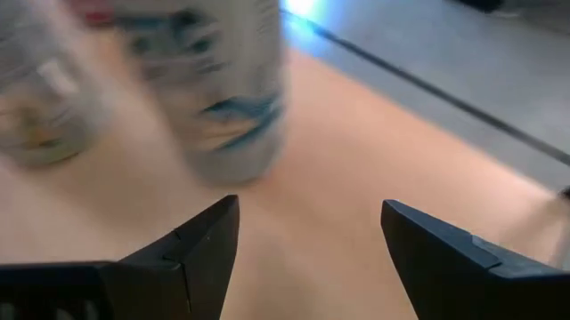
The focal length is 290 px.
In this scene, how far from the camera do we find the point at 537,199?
0.462 feet

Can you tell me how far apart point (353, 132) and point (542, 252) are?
10.2 cm

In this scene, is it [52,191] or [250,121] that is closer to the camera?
[250,121]

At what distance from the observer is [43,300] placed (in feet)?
0.117

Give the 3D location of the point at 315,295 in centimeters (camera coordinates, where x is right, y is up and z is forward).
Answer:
(1.0, -5.4, 11.6)

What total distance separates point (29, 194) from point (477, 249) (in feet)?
0.613

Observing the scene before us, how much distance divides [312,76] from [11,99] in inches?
5.94

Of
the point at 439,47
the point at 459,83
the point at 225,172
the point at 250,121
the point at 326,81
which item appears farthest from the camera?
the point at 439,47

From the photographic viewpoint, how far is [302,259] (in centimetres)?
12.4

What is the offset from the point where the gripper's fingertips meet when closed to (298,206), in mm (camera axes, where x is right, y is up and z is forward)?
(-6, -3, 28)

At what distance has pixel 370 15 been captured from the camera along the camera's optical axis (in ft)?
7.106

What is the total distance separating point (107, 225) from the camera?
0.131 m

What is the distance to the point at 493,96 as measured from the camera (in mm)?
1659

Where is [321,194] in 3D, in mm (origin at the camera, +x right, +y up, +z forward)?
(15, -17, 142)

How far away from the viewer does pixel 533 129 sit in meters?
1.511

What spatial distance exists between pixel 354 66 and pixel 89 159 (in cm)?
185.5

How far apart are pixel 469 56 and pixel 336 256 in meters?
2.224

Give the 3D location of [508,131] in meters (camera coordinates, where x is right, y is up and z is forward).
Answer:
(1.158, 0.156, 1.508)

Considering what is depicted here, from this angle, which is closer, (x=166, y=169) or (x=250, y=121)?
(x=250, y=121)

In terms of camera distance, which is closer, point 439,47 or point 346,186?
point 346,186

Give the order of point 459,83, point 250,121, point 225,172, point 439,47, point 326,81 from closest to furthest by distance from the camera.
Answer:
point 250,121
point 225,172
point 326,81
point 459,83
point 439,47

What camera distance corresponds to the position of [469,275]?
64 millimetres

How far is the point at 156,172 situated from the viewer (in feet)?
0.485

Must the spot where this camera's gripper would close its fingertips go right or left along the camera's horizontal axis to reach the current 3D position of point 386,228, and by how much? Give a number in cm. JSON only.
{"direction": "right", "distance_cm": 2.5}

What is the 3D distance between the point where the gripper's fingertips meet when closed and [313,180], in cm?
3.8

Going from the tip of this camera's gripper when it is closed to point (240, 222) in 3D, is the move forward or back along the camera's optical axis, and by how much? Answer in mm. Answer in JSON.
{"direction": "forward", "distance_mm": 24}

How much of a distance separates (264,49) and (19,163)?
0.141 meters
